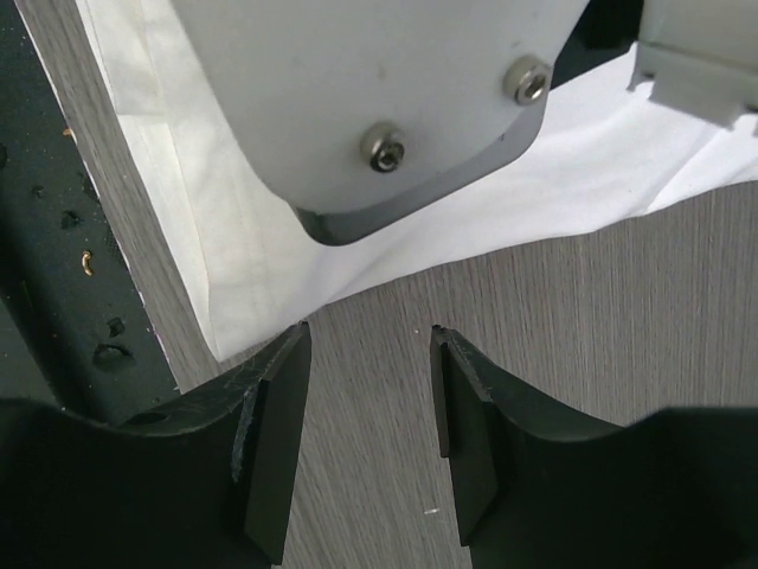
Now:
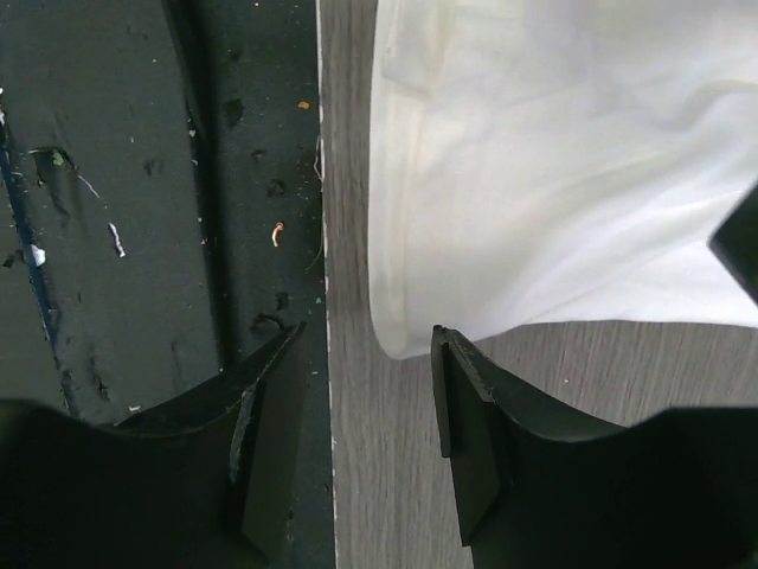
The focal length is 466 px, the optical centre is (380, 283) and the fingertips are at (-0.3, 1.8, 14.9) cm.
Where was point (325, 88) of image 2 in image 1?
[67, 110]
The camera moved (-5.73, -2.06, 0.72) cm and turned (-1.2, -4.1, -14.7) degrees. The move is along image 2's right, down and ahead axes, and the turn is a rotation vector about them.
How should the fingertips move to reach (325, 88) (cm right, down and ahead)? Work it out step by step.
In image 1: (67, 110)
Lens distortion: small
Corrected for the turn = (67, 110) rotated by (1.2, 4.1, 14.7) degrees = (163, 39)
Shift in x = 163 - 325 = -162 px
Pixels from centre = 163 - 380 = -217 px
Depth = (focal length × move right - pixels from centre × move ahead) / shift = (466 × (-5.73) - (-217) × 0.72) / (-162) = (-2670.18 - (-156.24)) / (-162) = -2513.94 / (-162) = 15.5 cm
Right of the camera = (x - centre x) × depth / focal length = (325 - 380) × 15.5 / 466 = -1.8 cm
Down from the camera = (y - centre y) × depth / focal length = (88 - 283) × 15.5 / 466 = -6.5 cm
From the fingertips = (right, down, depth) - fingertips = (-1.8, -6.5, 15.5) - (-0.3, 1.8, 14.9) = (-1.5, -8.3, 0.6) cm
Would the fingertips close on that exact spot? no
